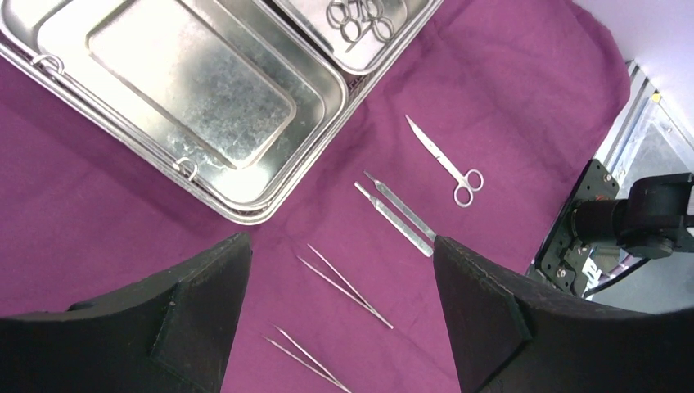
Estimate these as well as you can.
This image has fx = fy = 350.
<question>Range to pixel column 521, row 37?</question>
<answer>About 19.5 in</answer>
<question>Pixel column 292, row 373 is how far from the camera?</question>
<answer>About 13.4 in</answer>
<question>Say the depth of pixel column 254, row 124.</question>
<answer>About 13.6 in</answer>
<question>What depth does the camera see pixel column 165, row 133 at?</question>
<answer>About 12.5 in</answer>
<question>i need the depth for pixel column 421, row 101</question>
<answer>About 16.6 in</answer>
